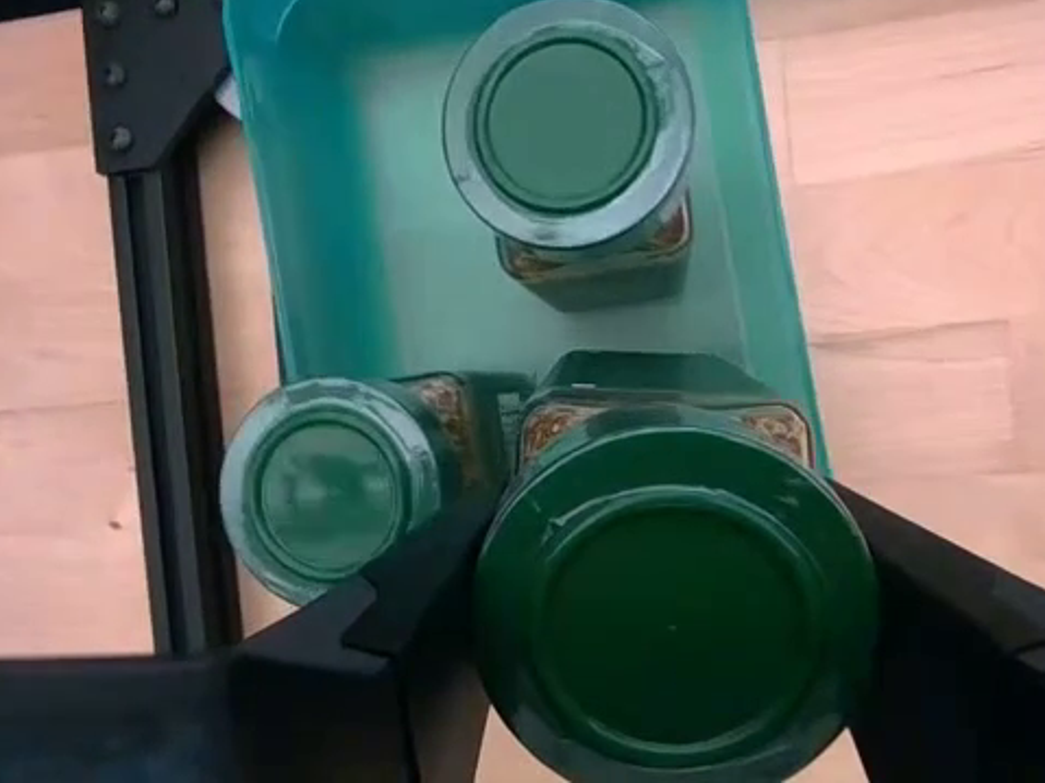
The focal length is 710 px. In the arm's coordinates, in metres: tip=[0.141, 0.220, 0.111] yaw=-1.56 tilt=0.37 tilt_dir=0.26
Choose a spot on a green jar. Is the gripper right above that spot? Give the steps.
Green jar: pixel (677, 598)
Where the gripper would land: (642, 520)
Offset right in the image ≈ 0.005 m
Offset up in the image ≈ -0.002 m
Image right, in the arm's axes = (cos(yaw), sin(yaw)) = (cos(-1.56), sin(-1.56)) = (0.011, -1.000)
Image up, in the arm's axes = (-sin(yaw), cos(yaw)) = (1.000, 0.011)
Move = offset right × image right + offset up × image up = 0.005 × (0.011, -1.000) + (-0.002) × (1.000, 0.011) = (-0.002, -0.005) m
New position = tip + move = (0.141, 0.220) + (-0.002, -0.005) = (0.139, 0.215) m
Length of the move = √((-0.002)² + (-0.005)²) = 0.005 m
Lined up (within 0.02 m)? 0.005 < 0.02, so yes
